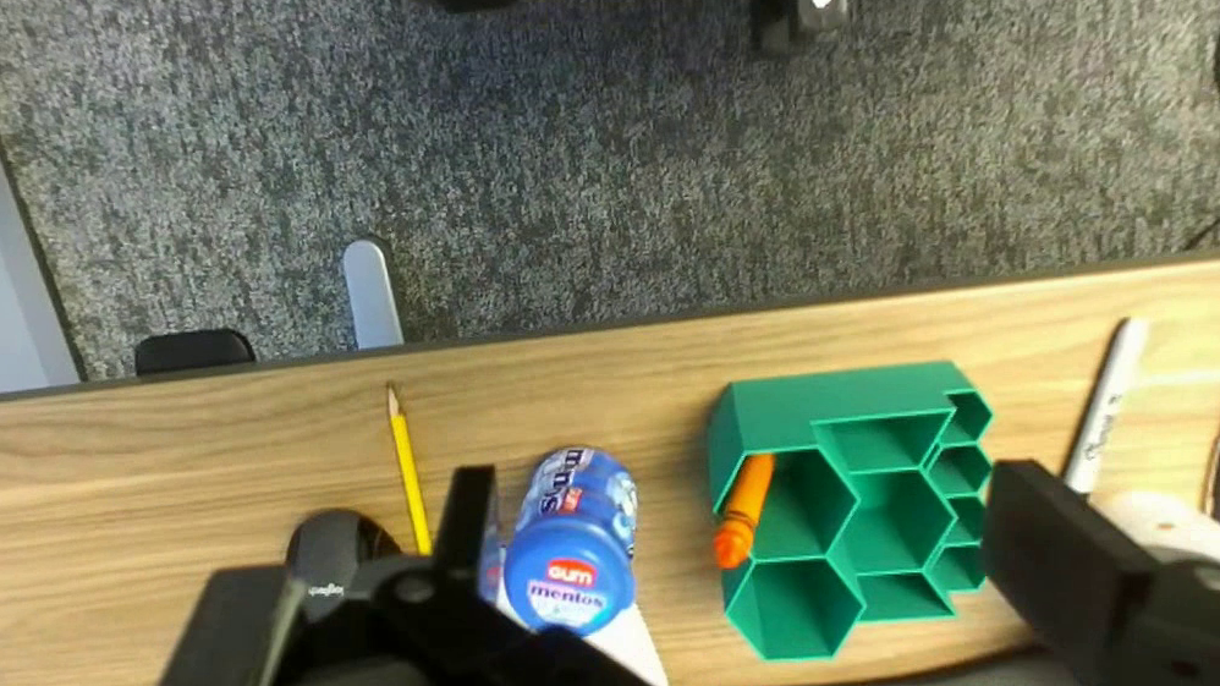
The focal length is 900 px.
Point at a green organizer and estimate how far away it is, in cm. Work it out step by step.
Pixel: (841, 399)
Endpoints: (842, 371), (867, 622)
Apparent size = sqrt((867 - 842)**2 + (622 - 371)**2) = 252 px
Actual size ~ 11.8 cm
Distance from the camera = focal length * actual size / apparent size = 900 * 11.8 / 252 = 42.1 cm
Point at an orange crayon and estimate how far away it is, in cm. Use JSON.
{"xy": [743, 511], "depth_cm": 37.5}
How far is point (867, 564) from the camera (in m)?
0.42
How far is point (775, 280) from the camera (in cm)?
118.5
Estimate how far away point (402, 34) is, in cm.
112.8
